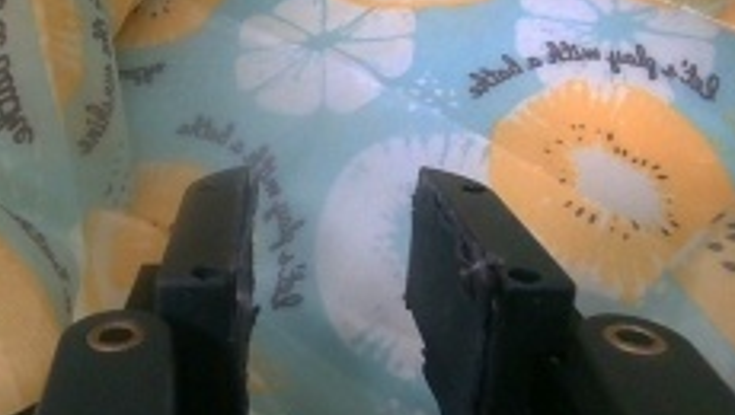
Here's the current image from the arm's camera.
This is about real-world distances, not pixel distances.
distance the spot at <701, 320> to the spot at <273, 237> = 7.5 centimeters
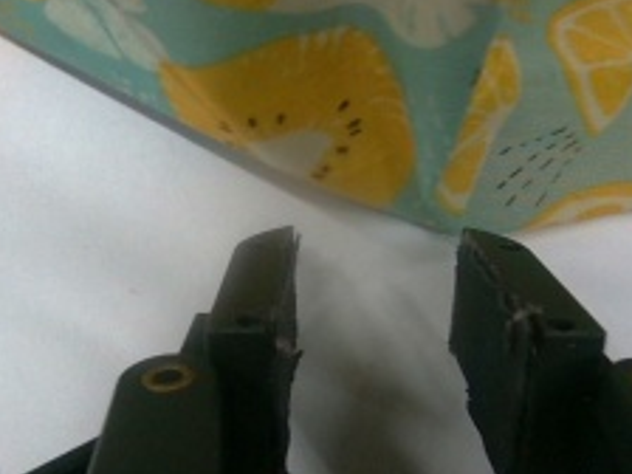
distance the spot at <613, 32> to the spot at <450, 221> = 4.7 centimeters
